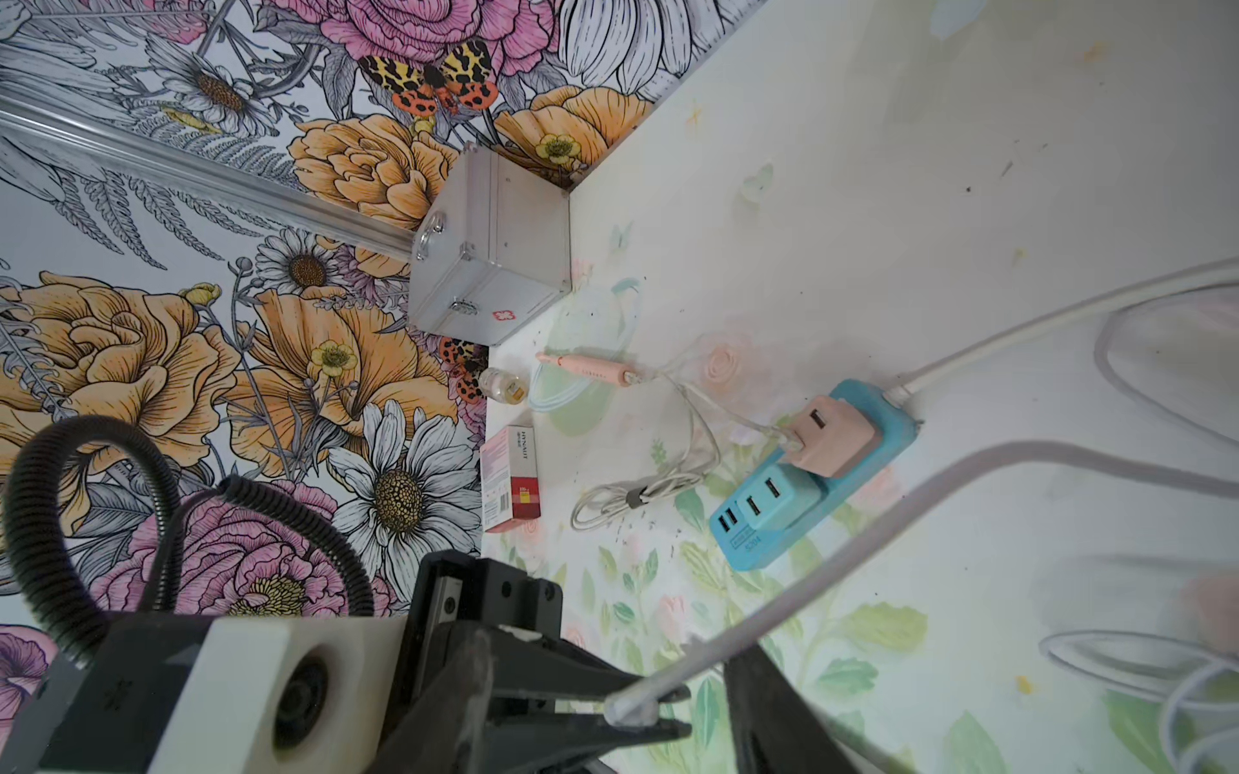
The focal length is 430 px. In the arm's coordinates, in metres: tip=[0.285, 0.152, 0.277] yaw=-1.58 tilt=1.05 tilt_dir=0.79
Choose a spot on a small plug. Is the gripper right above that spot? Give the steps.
Small plug: pixel (832, 428)
Spot straight below the gripper: (961, 552)
Error right in the picture ≈ -0.036 m
Error up in the picture ≈ 0.067 m
Picture right, in the arm's axes = (cos(yaw), sin(yaw)) = (cos(-1.58), sin(-1.58)) = (-0.009, -1.000)
Picture up, in the arm's axes = (-sin(yaw), cos(yaw)) = (1.000, -0.009)
Move = error right × picture right + error up × picture up = -0.036 × (-0.009, -1.000) + 0.067 × (1.000, -0.009) = (0.067, 0.035) m
Goal = tip + move = (0.285, 0.152) + (0.067, 0.035) = (0.352, 0.187) m
Distance to move = √(0.067² + 0.035²) = 0.076 m
Lined up (within 0.02 m)? 0.076 ≥ 0.02, so no
